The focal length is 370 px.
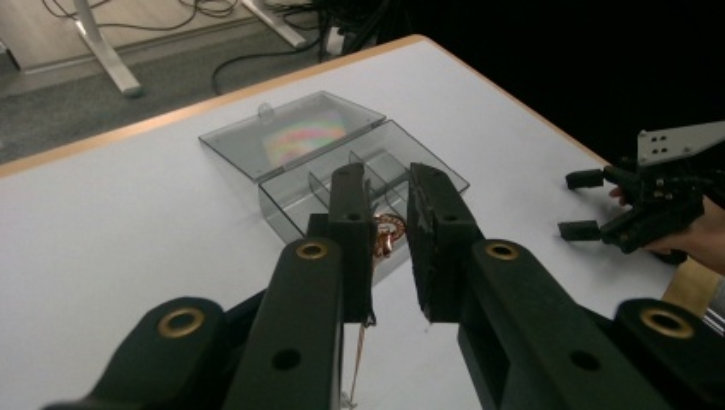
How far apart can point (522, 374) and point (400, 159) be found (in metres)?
0.407

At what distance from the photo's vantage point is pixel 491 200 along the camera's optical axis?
0.452 m

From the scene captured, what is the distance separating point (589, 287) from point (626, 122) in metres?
1.109

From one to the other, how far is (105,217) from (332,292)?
1.193 ft

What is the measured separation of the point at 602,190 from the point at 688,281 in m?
0.141

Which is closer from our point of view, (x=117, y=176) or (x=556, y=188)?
(x=117, y=176)

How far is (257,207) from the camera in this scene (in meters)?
0.381

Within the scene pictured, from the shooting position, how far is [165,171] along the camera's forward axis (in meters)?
0.388

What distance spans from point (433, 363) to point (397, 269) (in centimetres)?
9.2

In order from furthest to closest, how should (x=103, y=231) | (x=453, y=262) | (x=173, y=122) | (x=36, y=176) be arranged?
1. (x=173, y=122)
2. (x=36, y=176)
3. (x=103, y=231)
4. (x=453, y=262)

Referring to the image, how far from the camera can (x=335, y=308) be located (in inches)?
2.40

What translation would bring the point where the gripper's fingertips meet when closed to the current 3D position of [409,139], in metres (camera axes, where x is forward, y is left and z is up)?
(0.322, -0.049, 0.072)

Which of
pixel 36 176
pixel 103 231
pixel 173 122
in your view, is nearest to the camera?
pixel 103 231

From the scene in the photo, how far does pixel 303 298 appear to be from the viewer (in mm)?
63

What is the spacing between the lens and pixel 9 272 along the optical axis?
297mm

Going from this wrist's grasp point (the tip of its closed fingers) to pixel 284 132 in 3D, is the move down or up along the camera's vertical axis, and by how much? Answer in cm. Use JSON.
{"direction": "up", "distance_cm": 8.3}

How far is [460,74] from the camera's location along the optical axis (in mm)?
630

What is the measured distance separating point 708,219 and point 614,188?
0.099 metres

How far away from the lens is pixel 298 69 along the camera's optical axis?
1.642 m

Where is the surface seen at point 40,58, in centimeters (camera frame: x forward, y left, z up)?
(135.7, 118.7, 54.0)

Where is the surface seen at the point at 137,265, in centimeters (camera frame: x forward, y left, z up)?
(31.9, 19.5, -5.2)

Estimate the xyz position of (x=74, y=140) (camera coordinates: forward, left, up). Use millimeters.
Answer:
(1165, 913, 204)

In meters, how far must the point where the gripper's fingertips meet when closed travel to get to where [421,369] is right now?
0.254

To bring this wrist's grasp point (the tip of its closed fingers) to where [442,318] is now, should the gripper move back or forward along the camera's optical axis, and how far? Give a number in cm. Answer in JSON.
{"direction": "back", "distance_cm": 1.8}

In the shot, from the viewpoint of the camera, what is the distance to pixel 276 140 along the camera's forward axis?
43.3 cm

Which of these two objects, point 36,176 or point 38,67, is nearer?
point 36,176

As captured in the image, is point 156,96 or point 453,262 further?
point 156,96
